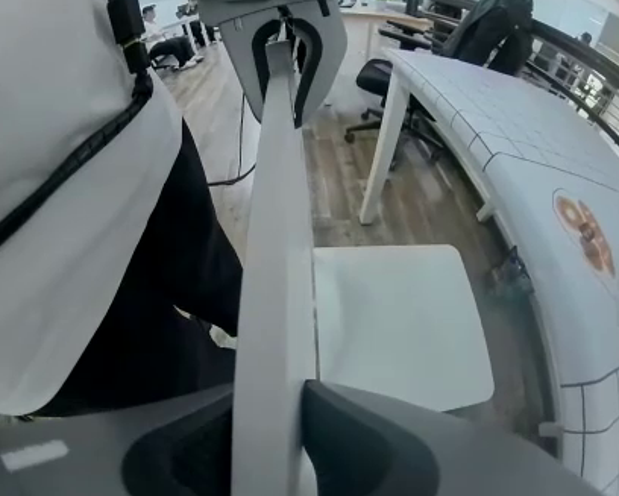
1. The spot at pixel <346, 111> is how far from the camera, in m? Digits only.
1.812
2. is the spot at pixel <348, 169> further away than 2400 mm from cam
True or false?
false
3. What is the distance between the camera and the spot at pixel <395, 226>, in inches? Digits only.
45.4
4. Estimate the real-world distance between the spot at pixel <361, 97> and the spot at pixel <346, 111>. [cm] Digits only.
35.0
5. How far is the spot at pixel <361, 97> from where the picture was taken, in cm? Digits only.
197.1
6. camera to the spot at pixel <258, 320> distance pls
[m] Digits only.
0.089
